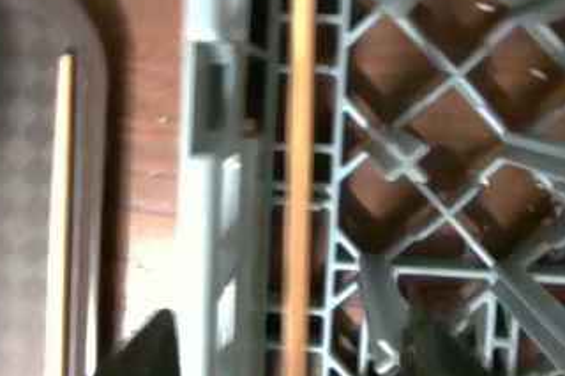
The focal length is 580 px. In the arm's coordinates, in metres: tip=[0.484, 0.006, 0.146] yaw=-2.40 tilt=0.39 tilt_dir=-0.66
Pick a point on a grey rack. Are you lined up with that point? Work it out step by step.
Grey rack: pixel (225, 237)
Spot straight below the gripper: (305, 221)
Offset right in the picture ≈ -0.021 m
Offset up in the picture ≈ 0.005 m, after correcting for the viewing angle (in raw pixels, the point is below the landing spot)
Picture right, in the arm's axes = (cos(yaw), sin(yaw)) = (cos(-2.40), sin(-2.40)) = (-0.737, -0.675)
Picture up, in the arm's axes = (-sin(yaw), cos(yaw)) = (0.675, -0.737)
Move = offset right × picture right + offset up × picture up = -0.021 × (-0.737, -0.675) + 0.005 × (0.675, -0.737) = (0.019, 0.010) m
New position = tip + move = (0.484, 0.006) + (0.019, 0.010) = (0.503, 0.016) m
Length of the move = √(0.019² + 0.010²) = 0.021 m
Lined up (within 0.02 m)? 0.021 ≥ 0.02, so no
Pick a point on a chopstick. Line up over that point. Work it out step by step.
Chopstick: pixel (295, 96)
Spot straight below the gripper: (305, 221)
Offset right in the picture ≈ -0.004 m
Offset up in the picture ≈ 0.048 m
Picture right, in the arm's axes = (cos(yaw), sin(yaw)) = (cos(-2.40), sin(-2.40)) = (-0.737, -0.675)
Picture up, in the arm's axes = (-sin(yaw), cos(yaw)) = (0.675, -0.737)
Move = offset right × picture right + offset up × picture up = -0.004 × (-0.737, -0.675) + 0.048 × (0.675, -0.737) = (0.035, -0.033) m
New position = tip + move = (0.484, 0.006) + (0.035, -0.033) = (0.519, -0.027) m
Length of the move = √(0.035² + (-0.033)²) = 0.048 m
Lined up to begin with (within 0.02 m)? 0.048 ≥ 0.02, so no
